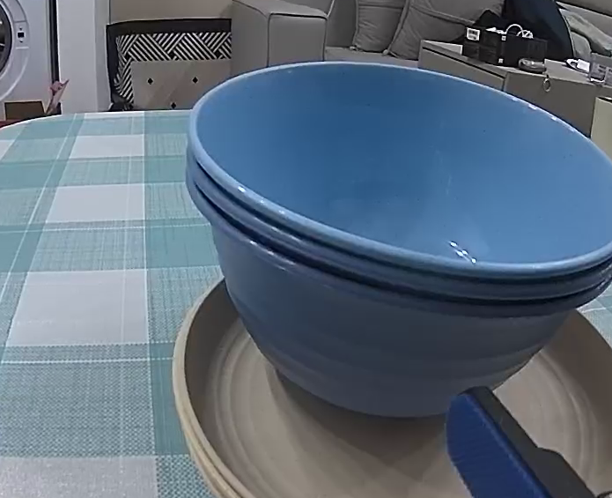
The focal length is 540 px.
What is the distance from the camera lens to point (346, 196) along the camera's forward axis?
0.257 metres

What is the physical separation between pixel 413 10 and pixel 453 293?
1.988m

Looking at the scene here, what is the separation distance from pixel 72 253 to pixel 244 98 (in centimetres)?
18.9

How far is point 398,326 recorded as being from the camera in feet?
0.451

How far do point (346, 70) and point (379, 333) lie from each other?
0.153 metres

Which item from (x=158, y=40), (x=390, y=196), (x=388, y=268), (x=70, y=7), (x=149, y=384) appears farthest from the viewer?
(x=158, y=40)

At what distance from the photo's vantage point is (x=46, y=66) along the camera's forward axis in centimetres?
154.5

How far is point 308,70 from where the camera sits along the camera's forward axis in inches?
9.54

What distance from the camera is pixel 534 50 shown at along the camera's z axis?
1136 millimetres

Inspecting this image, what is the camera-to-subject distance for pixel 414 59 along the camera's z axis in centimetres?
194.7

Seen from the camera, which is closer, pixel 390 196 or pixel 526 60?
pixel 390 196

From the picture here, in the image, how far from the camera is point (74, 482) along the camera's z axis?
183 millimetres

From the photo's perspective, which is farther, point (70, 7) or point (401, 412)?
point (70, 7)

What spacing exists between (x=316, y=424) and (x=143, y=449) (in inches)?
2.83

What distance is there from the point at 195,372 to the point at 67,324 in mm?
110

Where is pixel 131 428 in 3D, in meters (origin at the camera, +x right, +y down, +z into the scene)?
(-0.073, 0.078, 0.214)

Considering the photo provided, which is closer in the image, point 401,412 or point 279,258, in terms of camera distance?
point 279,258

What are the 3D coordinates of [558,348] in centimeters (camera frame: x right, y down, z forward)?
(12.8, 5.0, 24.8)

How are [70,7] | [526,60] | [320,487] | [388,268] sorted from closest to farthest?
[388,268], [320,487], [526,60], [70,7]

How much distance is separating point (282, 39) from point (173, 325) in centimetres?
136.9

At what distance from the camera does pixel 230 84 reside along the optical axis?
211 millimetres

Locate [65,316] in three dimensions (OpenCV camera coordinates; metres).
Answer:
(-0.131, 0.038, 0.275)

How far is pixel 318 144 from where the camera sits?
24.8 centimetres
